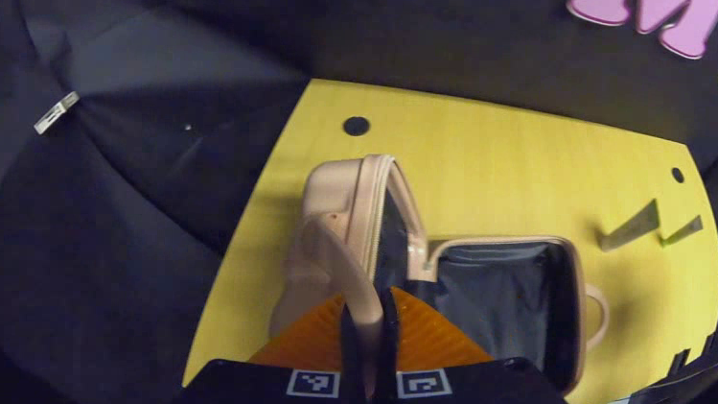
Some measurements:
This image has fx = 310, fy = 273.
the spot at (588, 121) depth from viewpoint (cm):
53.2
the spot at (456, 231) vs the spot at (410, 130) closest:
spot at (456, 231)
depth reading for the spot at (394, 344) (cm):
10.3
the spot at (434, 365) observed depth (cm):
8.7
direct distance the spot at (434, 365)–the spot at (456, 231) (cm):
41.2
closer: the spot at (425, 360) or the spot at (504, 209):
spot at (425, 360)
